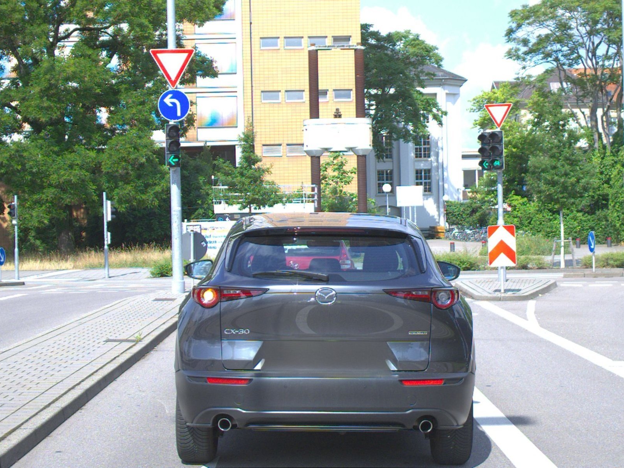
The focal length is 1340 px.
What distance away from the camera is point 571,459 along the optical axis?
8452mm

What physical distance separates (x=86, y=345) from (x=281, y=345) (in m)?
7.62

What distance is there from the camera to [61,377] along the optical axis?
11559 millimetres

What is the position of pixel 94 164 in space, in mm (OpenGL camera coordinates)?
(-10240, 3242, -62853)

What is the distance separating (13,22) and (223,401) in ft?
185

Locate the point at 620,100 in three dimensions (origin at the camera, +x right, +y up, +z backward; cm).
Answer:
(1805, 774, -7816)

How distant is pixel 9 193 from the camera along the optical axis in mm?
62434

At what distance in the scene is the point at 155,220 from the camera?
70.4 m

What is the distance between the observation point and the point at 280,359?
7.23 metres

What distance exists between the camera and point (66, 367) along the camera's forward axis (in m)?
12.4

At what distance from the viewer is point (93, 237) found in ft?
249

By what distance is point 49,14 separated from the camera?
62748 millimetres

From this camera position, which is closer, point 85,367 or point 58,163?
point 85,367

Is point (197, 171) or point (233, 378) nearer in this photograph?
point (233, 378)

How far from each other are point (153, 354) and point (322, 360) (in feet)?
22.6

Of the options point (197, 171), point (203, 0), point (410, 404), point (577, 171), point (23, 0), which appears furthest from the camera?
point (197, 171)

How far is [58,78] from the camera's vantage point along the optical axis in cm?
6157

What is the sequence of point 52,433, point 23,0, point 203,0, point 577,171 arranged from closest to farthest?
point 52,433 < point 577,171 < point 23,0 < point 203,0

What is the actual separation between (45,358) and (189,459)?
5822mm

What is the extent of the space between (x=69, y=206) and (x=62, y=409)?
178 ft

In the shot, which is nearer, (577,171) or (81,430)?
(81,430)

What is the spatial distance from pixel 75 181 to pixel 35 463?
55084 mm

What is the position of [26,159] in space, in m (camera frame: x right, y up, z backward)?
(-13.22, 3.44, -61.86)
